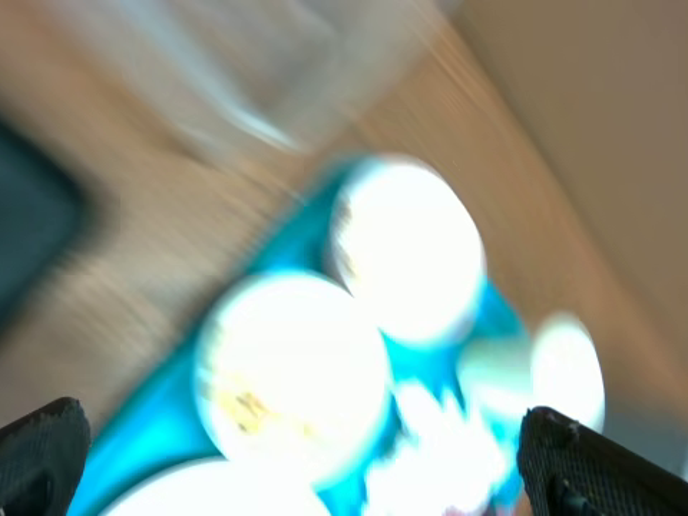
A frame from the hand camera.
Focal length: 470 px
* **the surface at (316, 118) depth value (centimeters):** 35.2
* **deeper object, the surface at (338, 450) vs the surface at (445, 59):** surface at (445, 59)
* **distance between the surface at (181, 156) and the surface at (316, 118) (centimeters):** 11.0
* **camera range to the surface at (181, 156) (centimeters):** 29.4
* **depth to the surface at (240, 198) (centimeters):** 31.3
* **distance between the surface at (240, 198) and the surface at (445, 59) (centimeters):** 24.5
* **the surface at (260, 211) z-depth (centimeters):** 32.0
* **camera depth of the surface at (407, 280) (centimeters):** 32.3
